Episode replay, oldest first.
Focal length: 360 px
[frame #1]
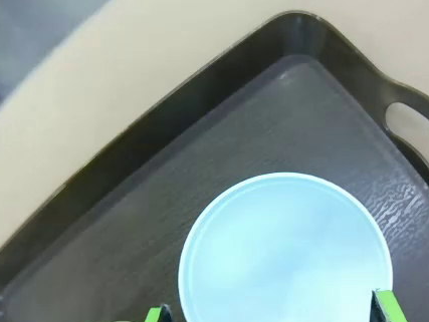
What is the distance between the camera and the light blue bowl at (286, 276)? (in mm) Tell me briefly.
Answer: 180 millimetres or so.
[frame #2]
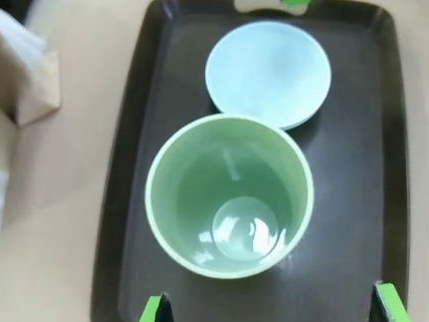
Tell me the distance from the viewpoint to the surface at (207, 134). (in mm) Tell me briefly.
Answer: About 210 millimetres from the camera.
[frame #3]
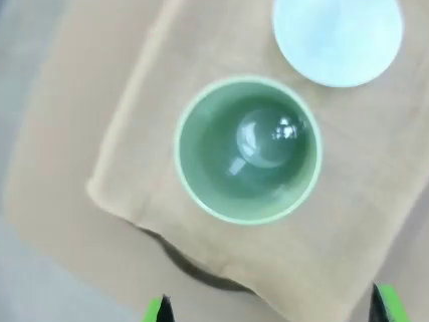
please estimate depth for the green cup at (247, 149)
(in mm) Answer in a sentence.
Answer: The depth is 367 millimetres.
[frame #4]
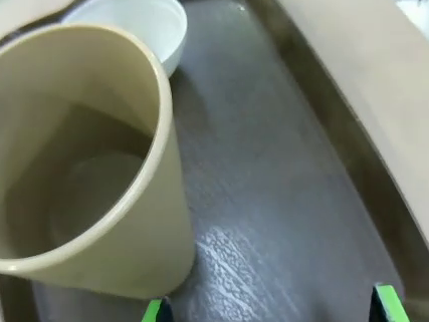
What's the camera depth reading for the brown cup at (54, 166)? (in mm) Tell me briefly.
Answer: Estimated at 174 millimetres.
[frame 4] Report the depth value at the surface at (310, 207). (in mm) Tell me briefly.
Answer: Around 253 millimetres.
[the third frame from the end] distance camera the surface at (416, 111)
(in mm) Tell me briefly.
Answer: Looks like 356 millimetres.
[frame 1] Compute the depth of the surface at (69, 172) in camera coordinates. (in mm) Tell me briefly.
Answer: About 300 millimetres.
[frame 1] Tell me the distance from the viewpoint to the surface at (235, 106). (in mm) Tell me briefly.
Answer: About 268 millimetres from the camera.
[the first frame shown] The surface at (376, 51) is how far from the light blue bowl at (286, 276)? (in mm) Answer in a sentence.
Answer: My estimate is 183 millimetres.
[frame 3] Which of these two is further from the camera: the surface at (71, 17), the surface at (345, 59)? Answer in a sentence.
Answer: I think the surface at (71, 17).
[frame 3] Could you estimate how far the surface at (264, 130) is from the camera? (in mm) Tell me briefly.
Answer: Maybe 357 millimetres.
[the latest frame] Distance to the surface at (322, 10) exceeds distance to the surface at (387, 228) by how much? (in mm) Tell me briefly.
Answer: 126 millimetres farther.
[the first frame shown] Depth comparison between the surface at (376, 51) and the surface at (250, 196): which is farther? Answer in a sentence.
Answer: That would be the surface at (376, 51).
